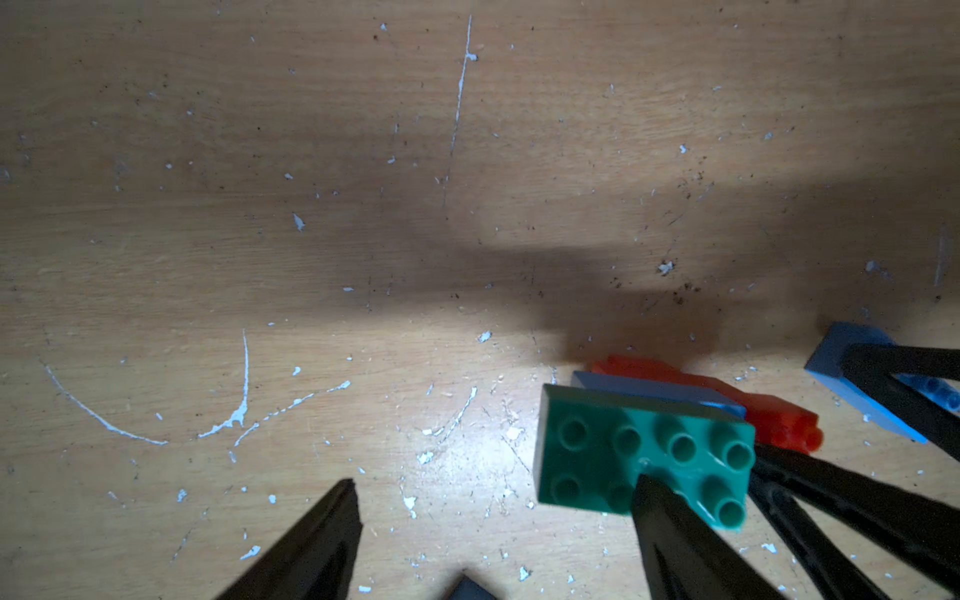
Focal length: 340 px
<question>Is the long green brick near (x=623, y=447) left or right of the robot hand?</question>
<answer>It's right for the long green brick near (x=623, y=447).</answer>
